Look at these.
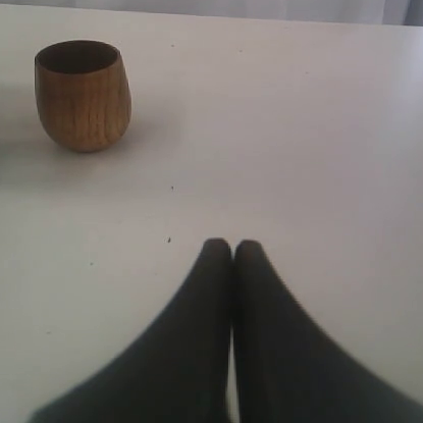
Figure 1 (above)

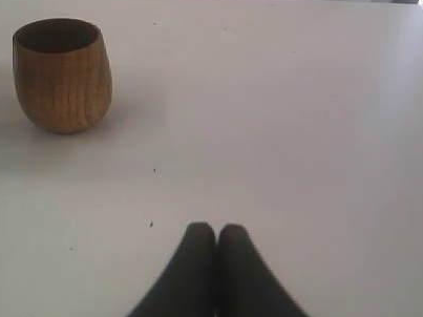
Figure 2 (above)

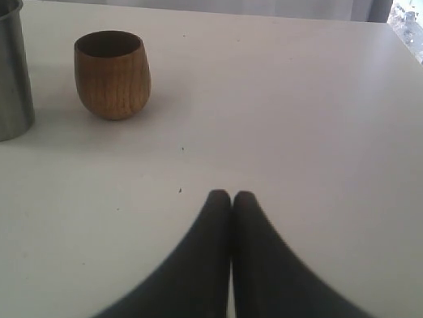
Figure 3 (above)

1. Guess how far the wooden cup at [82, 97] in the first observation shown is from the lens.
41.9 cm
